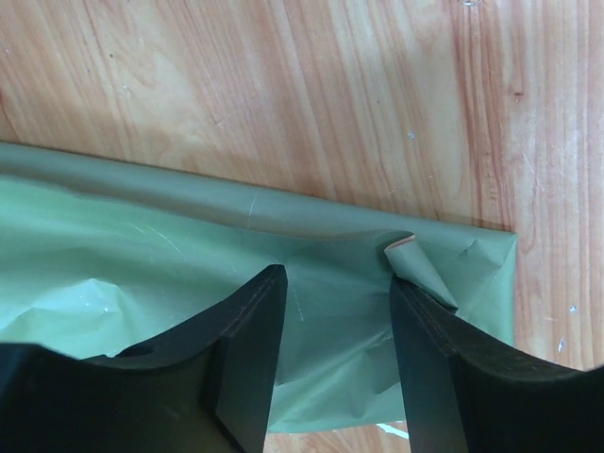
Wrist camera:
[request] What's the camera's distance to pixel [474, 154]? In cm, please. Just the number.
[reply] 12.4
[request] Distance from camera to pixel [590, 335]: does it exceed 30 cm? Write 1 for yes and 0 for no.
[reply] 0
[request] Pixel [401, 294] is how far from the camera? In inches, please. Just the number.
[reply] 4.9
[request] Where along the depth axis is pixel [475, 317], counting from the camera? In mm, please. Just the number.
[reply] 141
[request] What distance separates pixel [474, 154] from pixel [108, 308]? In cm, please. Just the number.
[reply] 16.6
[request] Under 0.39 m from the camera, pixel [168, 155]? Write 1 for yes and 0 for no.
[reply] 1
